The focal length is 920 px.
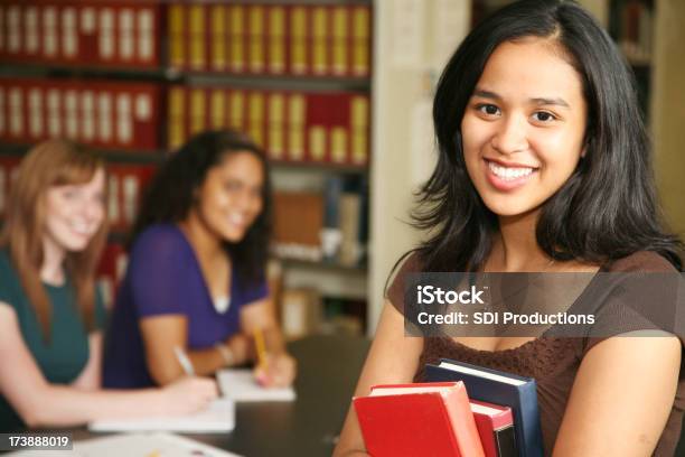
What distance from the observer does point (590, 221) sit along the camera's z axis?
1110mm

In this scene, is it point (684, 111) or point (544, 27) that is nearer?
point (544, 27)

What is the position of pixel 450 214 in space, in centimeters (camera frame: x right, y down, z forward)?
(15, -2, 130)

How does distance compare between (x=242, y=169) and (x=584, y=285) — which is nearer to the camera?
(x=584, y=285)

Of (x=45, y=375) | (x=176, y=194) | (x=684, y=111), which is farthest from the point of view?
(x=684, y=111)

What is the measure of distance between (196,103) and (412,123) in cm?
99

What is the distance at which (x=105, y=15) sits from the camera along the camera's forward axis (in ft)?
13.6

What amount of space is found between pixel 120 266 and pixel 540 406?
328 cm

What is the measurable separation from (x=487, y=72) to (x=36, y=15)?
3583mm

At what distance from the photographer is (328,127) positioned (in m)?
3.97

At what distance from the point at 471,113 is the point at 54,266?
1367 mm

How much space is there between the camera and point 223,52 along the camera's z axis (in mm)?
4062

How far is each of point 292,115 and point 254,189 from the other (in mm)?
1458

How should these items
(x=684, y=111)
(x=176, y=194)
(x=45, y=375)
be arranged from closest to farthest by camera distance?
(x=45, y=375) → (x=176, y=194) → (x=684, y=111)

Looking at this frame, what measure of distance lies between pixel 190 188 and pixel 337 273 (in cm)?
186

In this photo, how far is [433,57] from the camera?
3781mm

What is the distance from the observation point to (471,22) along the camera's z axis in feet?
12.7

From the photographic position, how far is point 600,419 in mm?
1012

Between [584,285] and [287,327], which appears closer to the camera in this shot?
[584,285]

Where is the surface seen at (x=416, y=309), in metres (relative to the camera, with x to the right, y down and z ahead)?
(0.10, 0.11, 1.28)

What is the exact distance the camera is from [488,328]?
1.18 meters

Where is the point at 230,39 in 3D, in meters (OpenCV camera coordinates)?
(-0.50, -0.83, 4.04)

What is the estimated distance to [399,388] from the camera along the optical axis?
1.00 metres
